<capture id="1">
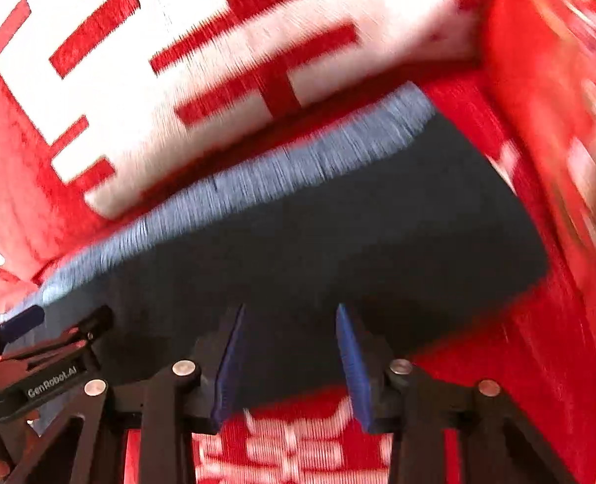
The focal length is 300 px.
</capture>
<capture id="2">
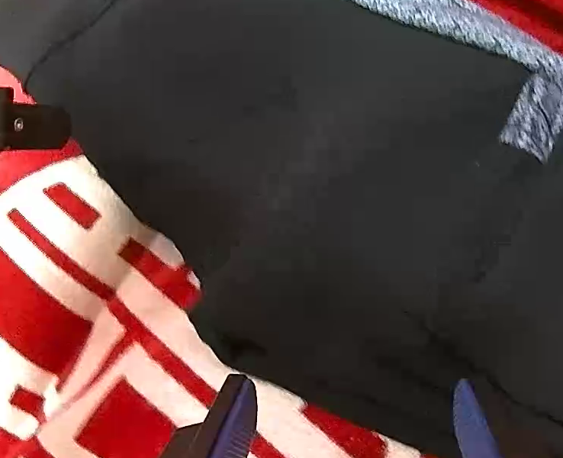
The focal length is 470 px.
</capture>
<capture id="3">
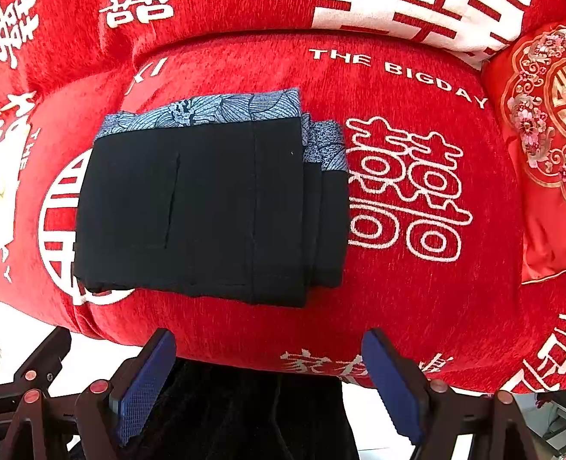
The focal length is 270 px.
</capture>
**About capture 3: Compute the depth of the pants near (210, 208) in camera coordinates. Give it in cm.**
about 23.1 cm

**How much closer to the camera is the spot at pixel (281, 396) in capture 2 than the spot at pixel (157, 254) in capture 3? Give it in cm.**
3.5 cm

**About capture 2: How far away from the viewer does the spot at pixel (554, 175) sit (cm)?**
about 19.4 cm

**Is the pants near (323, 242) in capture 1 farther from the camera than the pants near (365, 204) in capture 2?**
no

